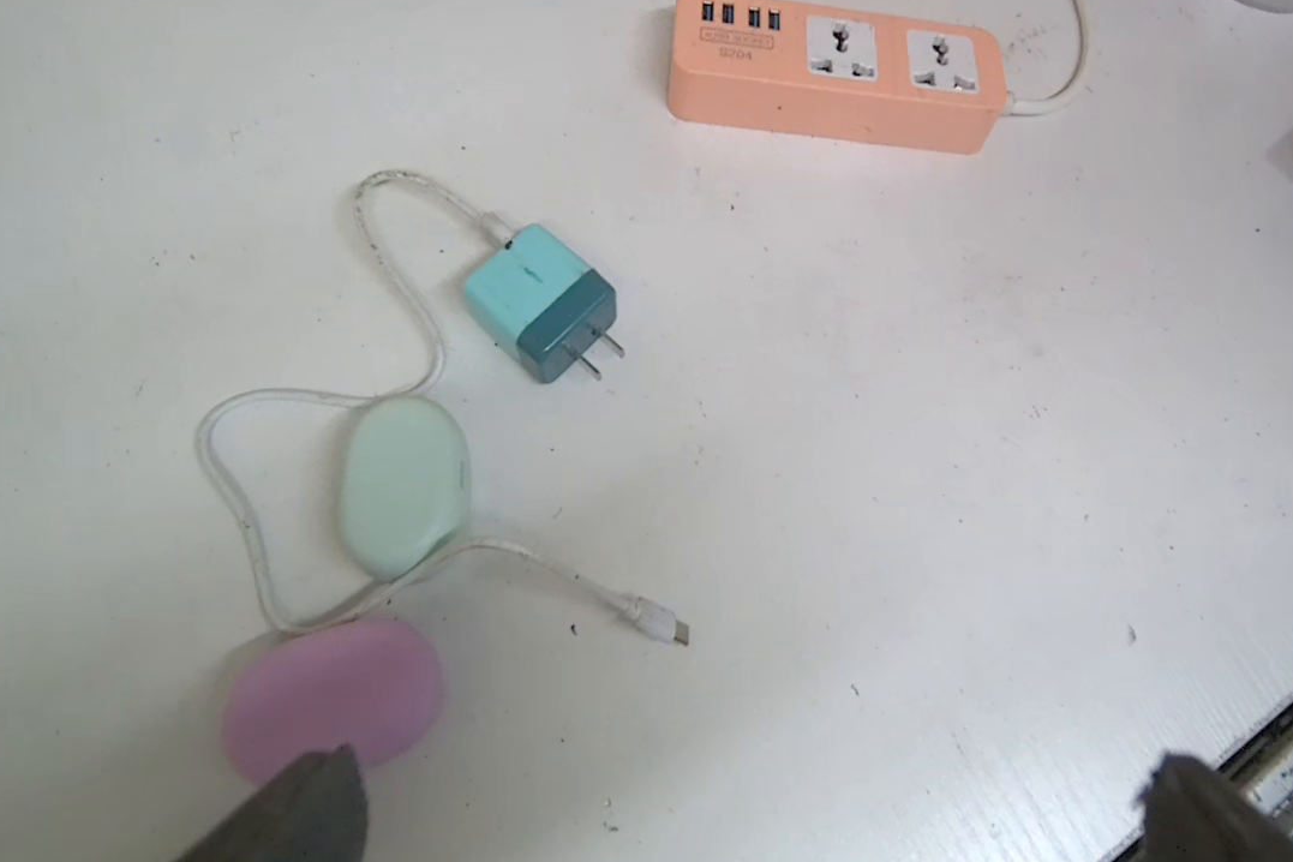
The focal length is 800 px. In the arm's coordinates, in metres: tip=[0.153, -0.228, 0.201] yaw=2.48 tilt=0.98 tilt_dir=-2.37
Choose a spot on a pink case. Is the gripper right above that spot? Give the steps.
Pink case: pixel (336, 712)
Going straight down, the gripper lands at: (632, 799)
Gap right in the image ≈ -0.090 m
Gap up in the image ≈ 0.021 m
Image right, in the arm's axes = (cos(yaw), sin(yaw)) = (cos(2.48), sin(2.48)) = (-0.789, 0.614)
Image up, in the arm's axes = (-sin(yaw), cos(yaw)) = (-0.614, -0.789)
Move = gap right × image right + gap up × image up = -0.090 × (-0.789, 0.614) + 0.021 × (-0.614, -0.789) = (0.058, -0.072) m
New position = tip + move = (0.153, -0.228) + (0.058, -0.072) = (0.211, -0.300) m
Length of the move = √(0.058² + (-0.072)²) = 0.092 m
Lined up (within 0.02 m)? 0.092 ≥ 0.02, so no
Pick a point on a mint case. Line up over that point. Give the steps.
Mint case: pixel (397, 486)
Going straight down, the gripper lands at: (632, 799)
Gap right in the image ≈ -0.085 m
Gap up in the image ≈ 0.086 m
Image right, in the arm's axes = (cos(yaw), sin(yaw)) = (cos(2.48), sin(2.48)) = (-0.789, 0.614)
Image up, in the arm's axes = (-sin(yaw), cos(yaw)) = (-0.614, -0.789)
Move = gap right × image right + gap up × image up = -0.085 × (-0.789, 0.614) + 0.086 × (-0.614, -0.789) = (0.014, -0.120) m
New position = tip + move = (0.153, -0.228) + (0.014, -0.120) = (0.167, -0.348) m
Length of the move = √(0.014² + (-0.120)²) = 0.121 m
Already lined up (within 0.02 m)? 0.121 ≥ 0.02, so no
